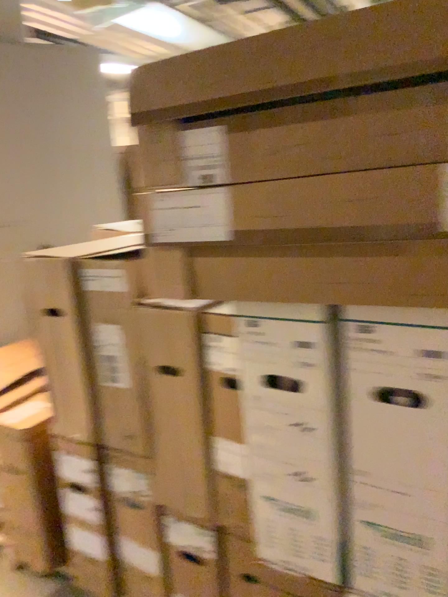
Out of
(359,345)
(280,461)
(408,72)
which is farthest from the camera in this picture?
(280,461)

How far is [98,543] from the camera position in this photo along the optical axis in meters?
1.81

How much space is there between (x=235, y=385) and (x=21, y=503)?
1.31 metres

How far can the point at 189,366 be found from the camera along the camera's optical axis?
1.38 m

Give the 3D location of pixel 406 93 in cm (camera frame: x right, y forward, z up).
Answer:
(27, 73, 29)

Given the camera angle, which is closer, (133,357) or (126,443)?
(133,357)

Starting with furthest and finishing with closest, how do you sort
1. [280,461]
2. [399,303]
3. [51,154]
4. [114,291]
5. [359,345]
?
[51,154] → [114,291] → [280,461] → [359,345] → [399,303]

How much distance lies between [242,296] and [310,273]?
14 centimetres

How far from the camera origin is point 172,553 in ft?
5.35

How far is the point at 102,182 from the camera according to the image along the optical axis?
3.66m

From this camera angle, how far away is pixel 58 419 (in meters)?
1.91

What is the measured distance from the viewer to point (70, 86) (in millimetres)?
3520

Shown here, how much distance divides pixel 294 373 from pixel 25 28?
333 cm

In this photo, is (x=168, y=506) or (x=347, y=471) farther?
(x=168, y=506)

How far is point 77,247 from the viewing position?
1.64 meters

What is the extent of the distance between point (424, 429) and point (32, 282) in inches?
113

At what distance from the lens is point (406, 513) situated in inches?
36.5

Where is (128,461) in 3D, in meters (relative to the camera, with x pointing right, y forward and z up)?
(-0.31, 1.65, -0.56)

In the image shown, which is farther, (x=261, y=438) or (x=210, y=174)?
(x=261, y=438)

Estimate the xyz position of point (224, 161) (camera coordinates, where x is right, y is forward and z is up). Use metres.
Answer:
(0.00, 0.88, 0.23)

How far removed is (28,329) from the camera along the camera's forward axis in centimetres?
325

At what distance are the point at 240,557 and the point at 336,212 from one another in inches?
45.0

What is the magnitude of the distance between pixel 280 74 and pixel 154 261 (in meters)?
0.61
